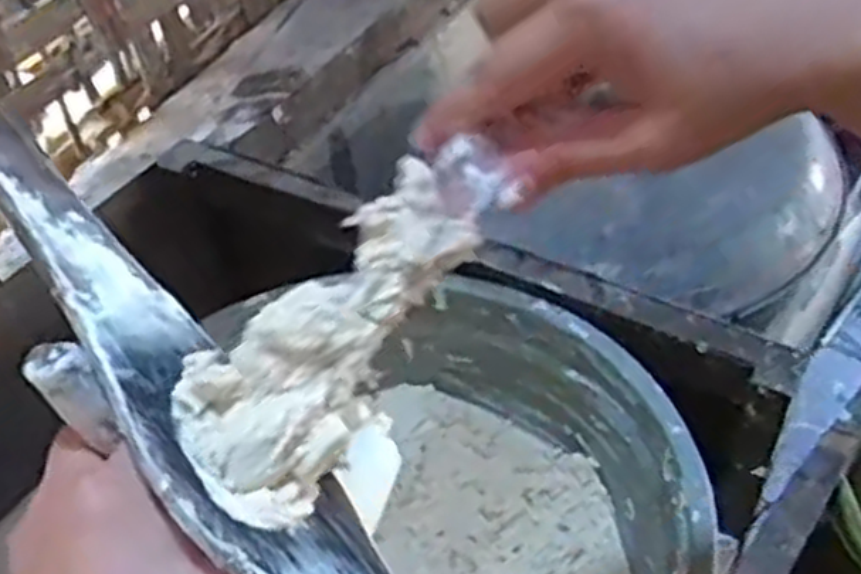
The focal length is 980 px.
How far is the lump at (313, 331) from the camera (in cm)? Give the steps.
Endpoints: (197, 475), (475, 220)
Actual size ≈ 12.0 cm
Apparent size = √((475 - 197)² + (475 - 220)²) = 377 px
Depth = focal length × actual size / apparent size = 980 × 12.0 / 377 = 31.2 cm
